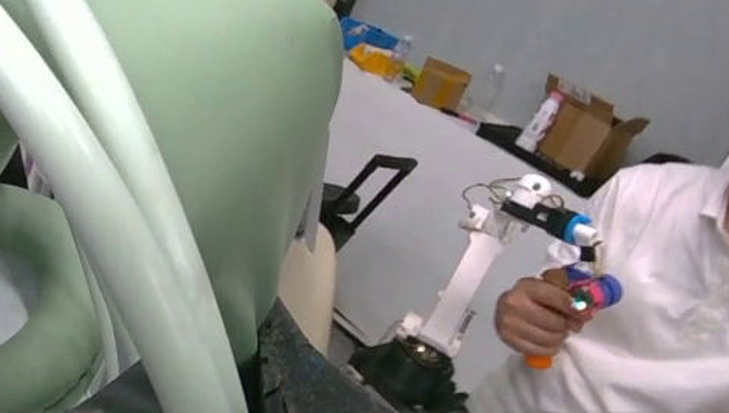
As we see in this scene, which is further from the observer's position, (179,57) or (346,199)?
(346,199)

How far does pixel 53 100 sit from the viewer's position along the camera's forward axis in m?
0.061

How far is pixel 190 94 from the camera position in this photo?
8.4 cm

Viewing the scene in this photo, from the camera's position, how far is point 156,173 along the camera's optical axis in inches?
2.61

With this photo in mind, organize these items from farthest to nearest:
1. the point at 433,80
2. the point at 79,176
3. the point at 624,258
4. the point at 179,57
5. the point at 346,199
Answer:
1. the point at 433,80
2. the point at 346,199
3. the point at 624,258
4. the point at 179,57
5. the point at 79,176

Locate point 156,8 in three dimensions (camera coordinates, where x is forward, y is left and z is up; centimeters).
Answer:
(8.7, 2.8, 2.7)

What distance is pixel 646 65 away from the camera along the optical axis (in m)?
2.342

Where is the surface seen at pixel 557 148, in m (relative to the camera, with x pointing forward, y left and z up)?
(2.274, -0.604, 0.185)

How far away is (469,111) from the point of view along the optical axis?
2.593 m

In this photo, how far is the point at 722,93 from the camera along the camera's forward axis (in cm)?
222.5

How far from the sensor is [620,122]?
219.1 cm

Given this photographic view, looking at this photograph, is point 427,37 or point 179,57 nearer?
point 179,57

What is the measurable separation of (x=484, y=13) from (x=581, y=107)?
0.627 meters

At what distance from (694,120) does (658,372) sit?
1482 millimetres

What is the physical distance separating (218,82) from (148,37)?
0.011 meters

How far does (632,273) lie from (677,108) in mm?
1447

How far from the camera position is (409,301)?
2439mm

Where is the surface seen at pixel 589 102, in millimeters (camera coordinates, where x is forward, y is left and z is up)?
(2232, -689, 326)

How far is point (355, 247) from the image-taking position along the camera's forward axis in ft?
8.410

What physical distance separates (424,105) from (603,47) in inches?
24.21

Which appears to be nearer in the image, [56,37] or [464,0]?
[56,37]

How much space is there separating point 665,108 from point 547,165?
1.379 ft

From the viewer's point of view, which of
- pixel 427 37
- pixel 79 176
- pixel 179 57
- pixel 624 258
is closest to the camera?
pixel 79 176
